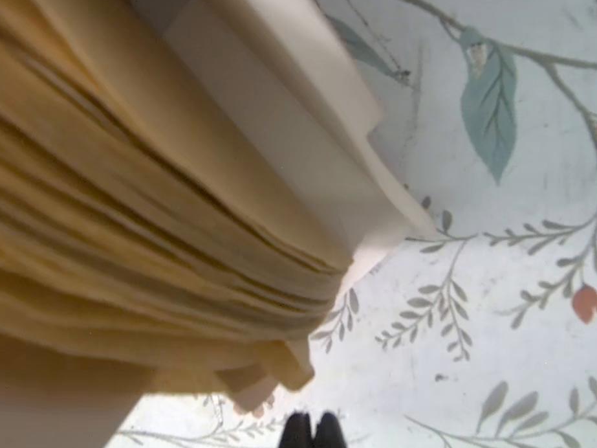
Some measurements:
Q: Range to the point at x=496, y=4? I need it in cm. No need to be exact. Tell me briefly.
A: The scene depth at the point at x=496, y=4 is 11 cm.
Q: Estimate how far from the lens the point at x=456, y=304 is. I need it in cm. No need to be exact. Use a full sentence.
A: The point at x=456, y=304 lies at roughly 13 cm from the camera.
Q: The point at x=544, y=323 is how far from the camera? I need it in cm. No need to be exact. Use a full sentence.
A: By my estimate, the point at x=544, y=323 is 13 cm from the camera.
